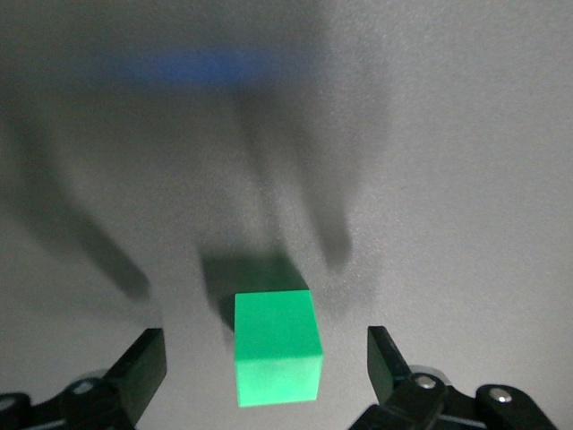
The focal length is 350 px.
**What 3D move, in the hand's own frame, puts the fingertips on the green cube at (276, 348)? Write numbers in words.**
Right one centimetre; up one centimetre; back three centimetres

